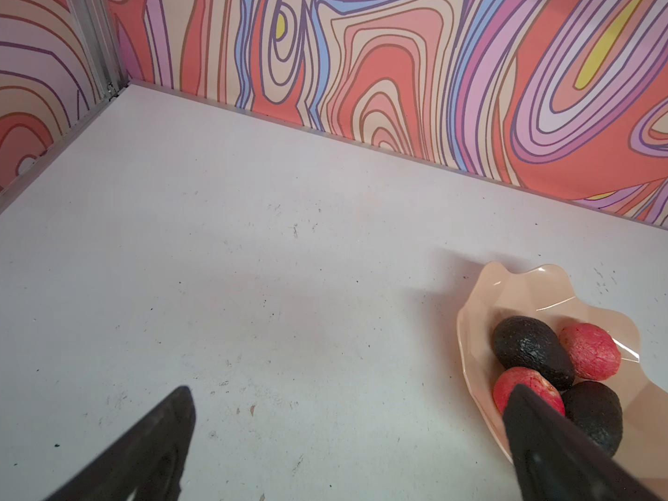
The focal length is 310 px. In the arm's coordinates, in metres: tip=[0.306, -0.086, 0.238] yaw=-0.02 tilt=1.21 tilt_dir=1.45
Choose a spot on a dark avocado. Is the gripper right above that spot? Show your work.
Dark avocado: pixel (526, 342)
Going straight down, the gripper lands at: (270, 484)
Offset right in the image ~ 0.248 m
Offset up in the image ~ 0.112 m
Image right, in the arm's axes = (cos(yaw), sin(yaw)) = (cos(-0.02), sin(-0.02)) = (1.000, -0.020)
Image up, in the arm's axes = (-sin(yaw), cos(yaw)) = (0.020, 1.000)
Move = offset right * image right + offset up * image up = 0.248 * (1.000, -0.020) + 0.112 * (0.020, 1.000) = (0.250, 0.107) m
Goal = tip + move = (0.306, -0.086) + (0.250, 0.107) = (0.556, 0.021) m
Distance to move = sqrt(0.250**2 + 0.107**2) = 0.272 m
Lined up (within 0.02 m)? 0.272 >= 0.02, so no
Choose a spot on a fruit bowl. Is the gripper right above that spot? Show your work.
Fruit bowl: pixel (535, 294)
Going straight down, the gripper lands at: (270, 484)
Offset right in the image ~ 0.300 m
Offset up in the image ~ 0.180 m
Image right, in the arm's axes = (cos(yaw), sin(yaw)) = (cos(-0.02), sin(-0.02)) = (1.000, -0.020)
Image up, in the arm's axes = (-sin(yaw), cos(yaw)) = (0.020, 1.000)
Move = offset right * image right + offset up * image up = 0.300 * (1.000, -0.020) + 0.180 * (0.020, 1.000) = (0.304, 0.174) m
Goal = tip + move = (0.306, -0.086) + (0.304, 0.174) = (0.610, 0.088) m
Distance to move = sqrt(0.304**2 + 0.174**2) = 0.350 m
Lined up (within 0.02 m)? 0.350 >= 0.02, so no
